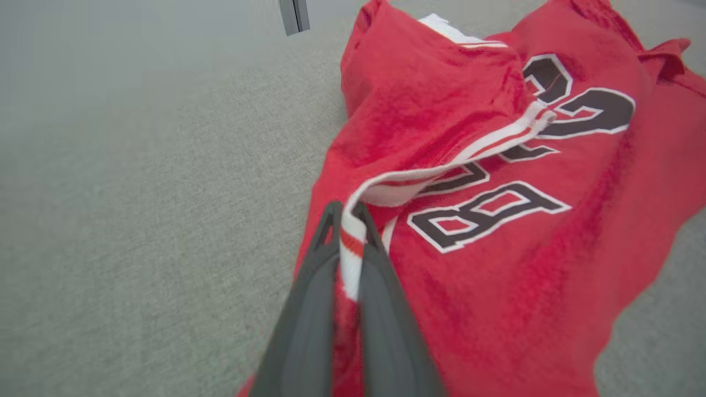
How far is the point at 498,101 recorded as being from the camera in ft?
0.535

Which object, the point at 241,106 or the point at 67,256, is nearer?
the point at 67,256

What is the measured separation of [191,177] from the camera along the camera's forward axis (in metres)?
0.174

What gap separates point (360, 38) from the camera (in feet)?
0.568

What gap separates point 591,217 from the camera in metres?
0.125

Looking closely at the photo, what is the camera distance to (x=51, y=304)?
0.130 m

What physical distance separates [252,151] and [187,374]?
0.415 ft

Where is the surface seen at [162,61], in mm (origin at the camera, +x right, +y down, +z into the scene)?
(-380, -263, 530)

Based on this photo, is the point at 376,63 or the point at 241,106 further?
the point at 241,106

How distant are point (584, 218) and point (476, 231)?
0.052 metres

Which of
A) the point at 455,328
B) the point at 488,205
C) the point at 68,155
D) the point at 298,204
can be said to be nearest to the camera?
the point at 455,328

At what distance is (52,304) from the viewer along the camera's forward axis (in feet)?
0.426

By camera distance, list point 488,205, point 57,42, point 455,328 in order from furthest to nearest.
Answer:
point 57,42 → point 488,205 → point 455,328

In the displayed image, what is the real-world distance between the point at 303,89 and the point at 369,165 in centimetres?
11.5

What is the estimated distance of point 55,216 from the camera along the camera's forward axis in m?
0.166

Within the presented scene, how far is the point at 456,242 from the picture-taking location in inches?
4.91

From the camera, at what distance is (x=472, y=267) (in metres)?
0.116

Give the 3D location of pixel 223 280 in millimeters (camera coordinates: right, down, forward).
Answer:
(-63, 44, 131)

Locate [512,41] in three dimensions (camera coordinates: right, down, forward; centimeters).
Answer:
(12.8, -12.0, 21.0)

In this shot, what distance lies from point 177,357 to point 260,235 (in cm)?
6.3

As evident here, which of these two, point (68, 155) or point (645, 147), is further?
point (68, 155)

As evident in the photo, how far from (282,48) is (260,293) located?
0.255m
